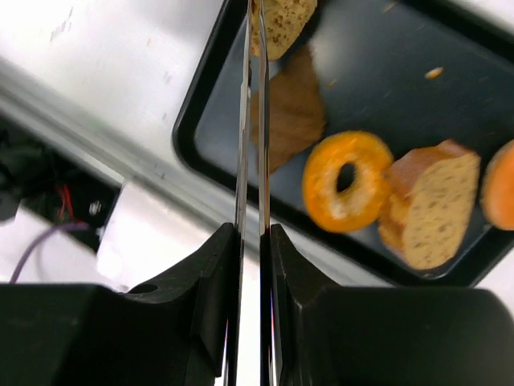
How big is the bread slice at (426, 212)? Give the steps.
Physical size ≈ 11.6 cm
Endpoints: (417, 269), (437, 146)
Apparent size = √((437 - 417)² + (269 - 146)²) = 125 px
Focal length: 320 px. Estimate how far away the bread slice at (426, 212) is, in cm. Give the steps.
Depth = focal length · physical size / apparent size = 320 · 11.6 / 125 = 29.7 cm
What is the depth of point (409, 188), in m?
0.26
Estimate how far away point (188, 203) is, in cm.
37.5
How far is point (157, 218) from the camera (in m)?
0.37
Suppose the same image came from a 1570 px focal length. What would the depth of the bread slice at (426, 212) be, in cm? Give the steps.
Depth = focal length · physical size / apparent size = 1570 · 11.6 / 125 = 145.7 cm
